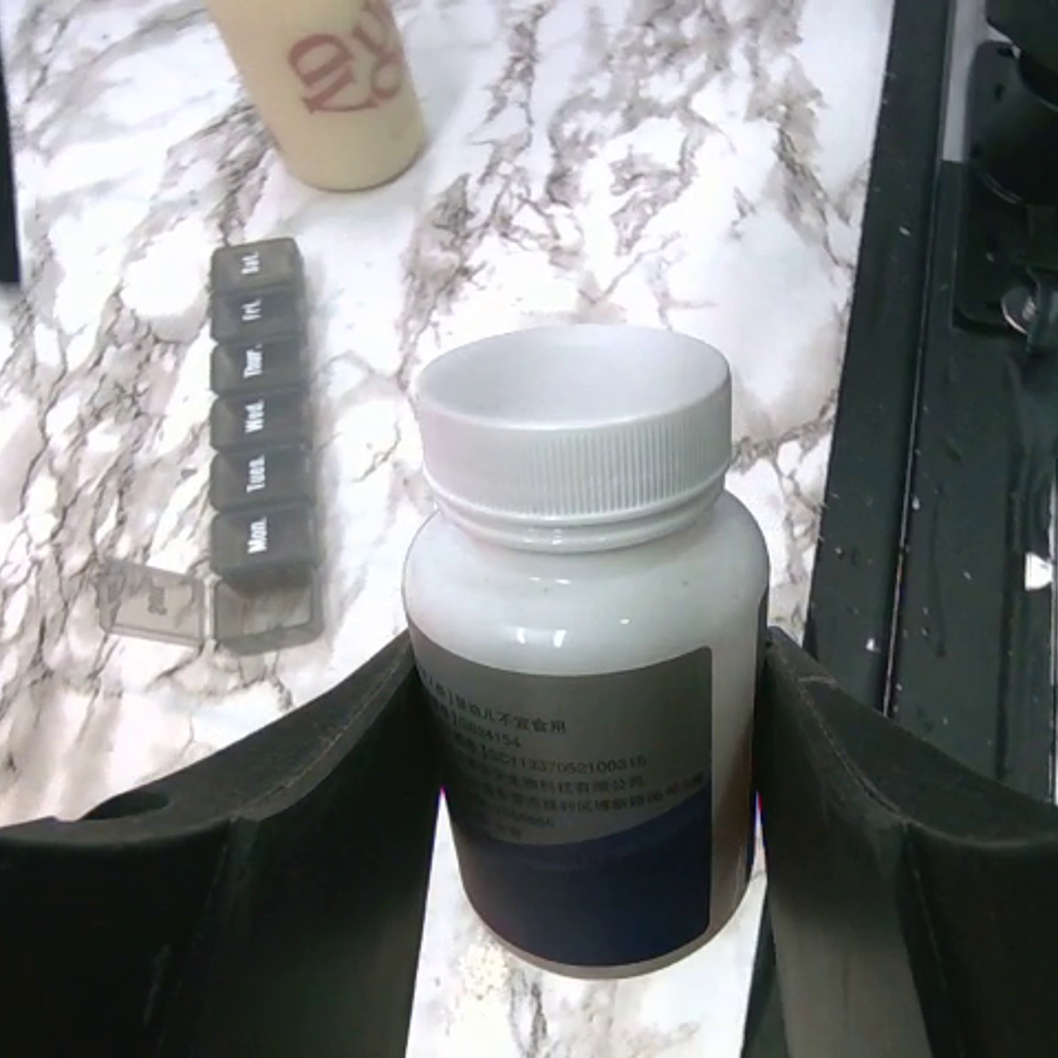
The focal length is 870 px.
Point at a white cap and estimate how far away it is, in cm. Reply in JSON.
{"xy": [583, 424], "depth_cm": 9.2}
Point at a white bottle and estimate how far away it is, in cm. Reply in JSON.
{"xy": [587, 567], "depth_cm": 10.0}
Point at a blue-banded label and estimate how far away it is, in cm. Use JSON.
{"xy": [578, 781], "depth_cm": 10.7}
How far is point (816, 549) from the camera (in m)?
0.36
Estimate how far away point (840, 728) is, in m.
0.10
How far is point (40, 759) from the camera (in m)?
0.33
